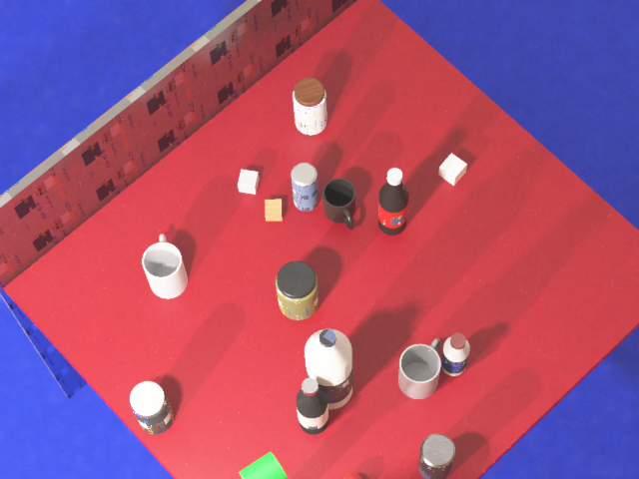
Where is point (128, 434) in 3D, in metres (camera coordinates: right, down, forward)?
(-0.489, 0.499, 3.624)

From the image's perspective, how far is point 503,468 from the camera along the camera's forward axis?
3.564 metres

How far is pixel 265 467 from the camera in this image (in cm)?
218.9

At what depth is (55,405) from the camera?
3.659 meters

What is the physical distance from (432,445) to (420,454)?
2.8 centimetres

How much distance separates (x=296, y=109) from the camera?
2991 mm

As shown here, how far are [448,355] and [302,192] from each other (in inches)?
18.06

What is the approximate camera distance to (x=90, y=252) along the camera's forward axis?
9.765ft

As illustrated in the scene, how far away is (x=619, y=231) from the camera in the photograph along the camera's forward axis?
116.71 inches

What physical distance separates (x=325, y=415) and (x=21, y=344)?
1.272 m

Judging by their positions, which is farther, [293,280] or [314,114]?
[314,114]

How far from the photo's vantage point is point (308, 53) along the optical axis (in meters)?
3.153

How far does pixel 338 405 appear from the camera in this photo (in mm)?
2816

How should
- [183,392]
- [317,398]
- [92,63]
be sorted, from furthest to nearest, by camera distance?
[92,63] > [183,392] > [317,398]

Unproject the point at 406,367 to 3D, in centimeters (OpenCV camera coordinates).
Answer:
(17.6, 25.9, 285.5)

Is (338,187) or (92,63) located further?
(92,63)

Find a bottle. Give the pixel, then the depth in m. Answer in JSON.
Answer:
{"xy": [312, 407], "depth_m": 2.664}

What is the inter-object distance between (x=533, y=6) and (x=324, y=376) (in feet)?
6.022
